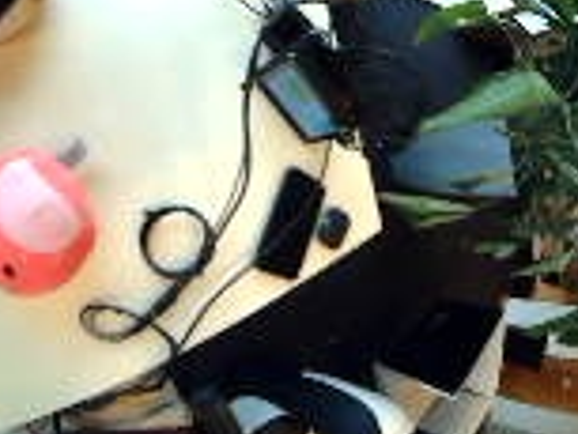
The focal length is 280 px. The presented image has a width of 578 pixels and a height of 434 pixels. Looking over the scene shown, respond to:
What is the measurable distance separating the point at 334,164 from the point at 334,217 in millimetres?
80

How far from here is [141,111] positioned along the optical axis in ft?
0.896

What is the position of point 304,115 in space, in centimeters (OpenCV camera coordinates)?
(1.8, -12.6, 33.7)

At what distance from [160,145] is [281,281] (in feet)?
0.743

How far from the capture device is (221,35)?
1.013 feet

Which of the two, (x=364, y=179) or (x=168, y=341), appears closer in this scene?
(x=168, y=341)

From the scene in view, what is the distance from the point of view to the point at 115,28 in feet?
0.799

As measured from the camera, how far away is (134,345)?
284 mm

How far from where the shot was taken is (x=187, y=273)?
0.299 m

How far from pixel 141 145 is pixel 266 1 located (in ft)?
0.891

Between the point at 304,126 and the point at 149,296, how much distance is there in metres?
0.273

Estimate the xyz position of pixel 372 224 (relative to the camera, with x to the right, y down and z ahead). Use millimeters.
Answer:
(138, 15, 467)

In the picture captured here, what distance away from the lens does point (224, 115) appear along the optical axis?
0.322m

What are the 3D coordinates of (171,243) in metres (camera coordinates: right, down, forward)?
(-0.129, 0.031, 0.306)

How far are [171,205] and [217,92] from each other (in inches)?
5.64

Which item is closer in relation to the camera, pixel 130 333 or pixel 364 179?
pixel 130 333

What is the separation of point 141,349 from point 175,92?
0.950 feet

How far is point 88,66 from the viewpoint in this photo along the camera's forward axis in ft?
0.775

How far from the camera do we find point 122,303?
279 mm

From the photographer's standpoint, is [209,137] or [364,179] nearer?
[209,137]

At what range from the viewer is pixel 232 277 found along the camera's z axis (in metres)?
0.344
